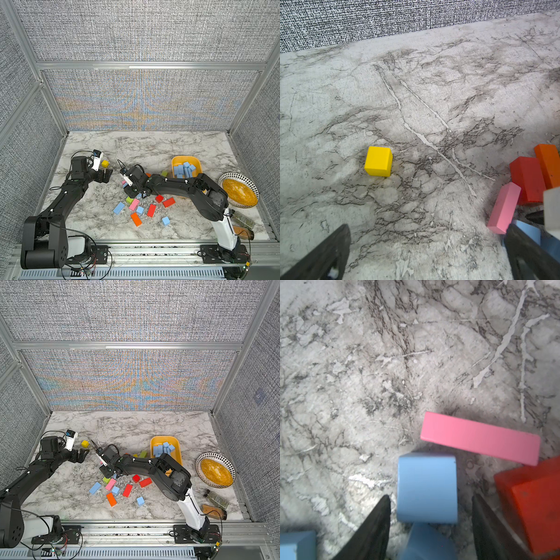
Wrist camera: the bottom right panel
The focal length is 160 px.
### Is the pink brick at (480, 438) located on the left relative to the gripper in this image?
no

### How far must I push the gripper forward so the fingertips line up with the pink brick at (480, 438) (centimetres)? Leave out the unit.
0.7

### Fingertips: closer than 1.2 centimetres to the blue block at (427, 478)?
no

